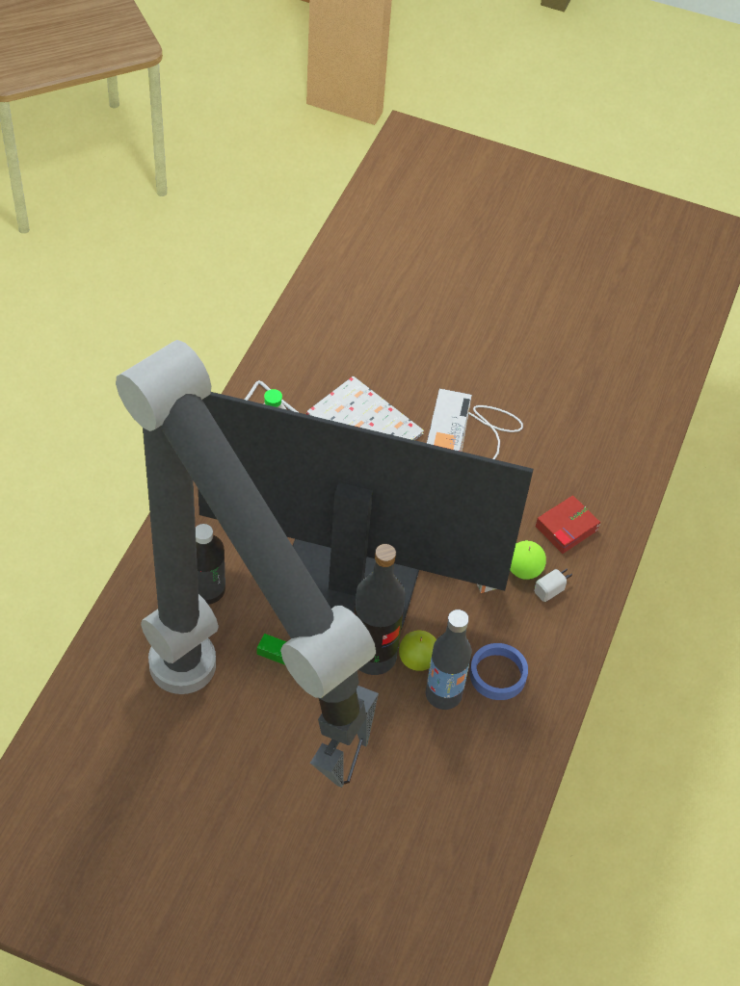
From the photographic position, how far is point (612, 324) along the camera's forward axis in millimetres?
3049

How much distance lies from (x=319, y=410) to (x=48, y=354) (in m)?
1.221

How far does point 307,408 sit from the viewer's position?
113.44 inches

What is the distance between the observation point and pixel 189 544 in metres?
2.229

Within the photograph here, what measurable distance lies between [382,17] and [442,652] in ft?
7.441

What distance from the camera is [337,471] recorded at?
2419mm

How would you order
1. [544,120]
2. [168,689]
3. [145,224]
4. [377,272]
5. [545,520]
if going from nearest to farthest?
[168,689]
[545,520]
[377,272]
[145,224]
[544,120]

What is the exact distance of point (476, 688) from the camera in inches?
100.52

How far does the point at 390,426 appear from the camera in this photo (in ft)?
9.369

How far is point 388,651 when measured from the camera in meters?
2.510

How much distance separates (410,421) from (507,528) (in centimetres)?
49.8

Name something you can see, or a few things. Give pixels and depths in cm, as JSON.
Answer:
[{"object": "plug", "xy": [551, 584], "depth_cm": 264.0}, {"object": "monitor", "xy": [375, 499], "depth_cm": 245.2}]

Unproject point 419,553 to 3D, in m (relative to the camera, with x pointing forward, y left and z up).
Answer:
(2.536, -0.080, -0.097)

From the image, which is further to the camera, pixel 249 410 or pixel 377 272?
pixel 377 272

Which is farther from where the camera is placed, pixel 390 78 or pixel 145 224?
pixel 390 78

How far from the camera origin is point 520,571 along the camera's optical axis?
8.696ft

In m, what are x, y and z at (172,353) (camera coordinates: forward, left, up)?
(1.953, 0.244, 0.173)

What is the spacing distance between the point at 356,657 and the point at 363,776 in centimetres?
54.4
